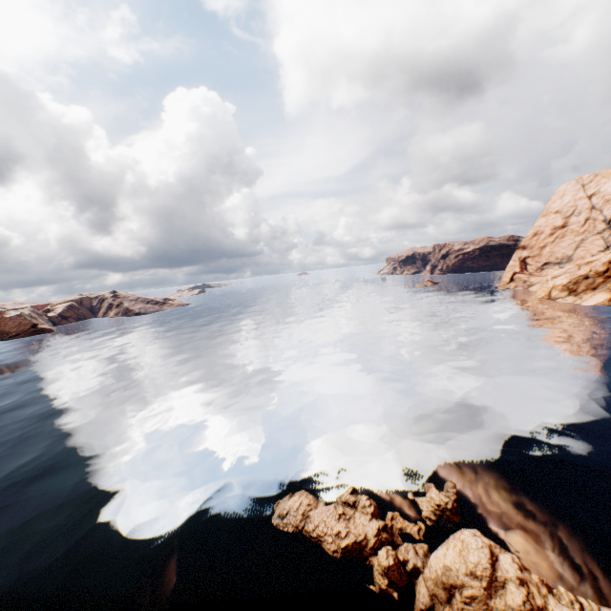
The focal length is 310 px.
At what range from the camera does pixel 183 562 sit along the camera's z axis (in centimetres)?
1393

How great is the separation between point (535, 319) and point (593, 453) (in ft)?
122

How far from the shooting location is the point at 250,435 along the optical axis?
23938 millimetres

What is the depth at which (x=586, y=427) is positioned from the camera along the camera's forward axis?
66.8 feet

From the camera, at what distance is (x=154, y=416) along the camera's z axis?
29.2 metres

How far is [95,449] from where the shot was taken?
80.6ft

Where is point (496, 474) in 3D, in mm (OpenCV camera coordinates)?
(10701, 9473, 17078)

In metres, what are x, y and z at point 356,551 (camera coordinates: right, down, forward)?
(2.21, 10.62, 13.20)

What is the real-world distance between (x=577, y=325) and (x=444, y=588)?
4726 cm

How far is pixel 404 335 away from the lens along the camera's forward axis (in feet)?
157

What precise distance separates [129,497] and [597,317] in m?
61.7

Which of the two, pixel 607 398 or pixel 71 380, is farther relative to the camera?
pixel 71 380

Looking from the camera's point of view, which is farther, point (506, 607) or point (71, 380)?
point (71, 380)

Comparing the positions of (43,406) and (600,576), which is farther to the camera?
(43,406)

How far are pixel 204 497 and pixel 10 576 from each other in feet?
28.9

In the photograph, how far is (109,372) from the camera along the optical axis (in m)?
45.7

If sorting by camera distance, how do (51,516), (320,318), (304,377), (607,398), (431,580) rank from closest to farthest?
(431,580), (51,516), (607,398), (304,377), (320,318)

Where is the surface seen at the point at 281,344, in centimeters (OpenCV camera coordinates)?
(-407, 647, 5109)

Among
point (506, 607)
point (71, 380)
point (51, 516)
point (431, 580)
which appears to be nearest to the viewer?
point (506, 607)

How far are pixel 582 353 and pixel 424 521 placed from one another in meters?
30.6

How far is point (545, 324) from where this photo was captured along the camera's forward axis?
149ft

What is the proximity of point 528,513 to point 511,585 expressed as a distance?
6850 mm

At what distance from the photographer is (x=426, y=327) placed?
5100cm
